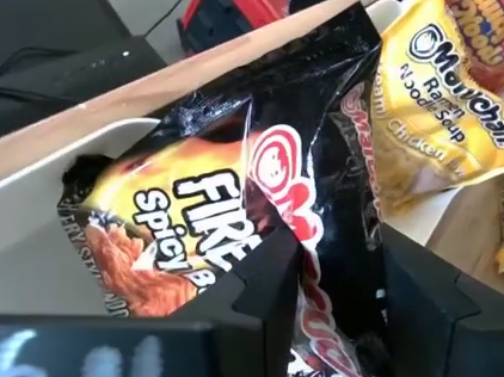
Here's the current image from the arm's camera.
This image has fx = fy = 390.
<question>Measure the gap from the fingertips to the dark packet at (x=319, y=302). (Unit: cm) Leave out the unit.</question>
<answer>2</answer>
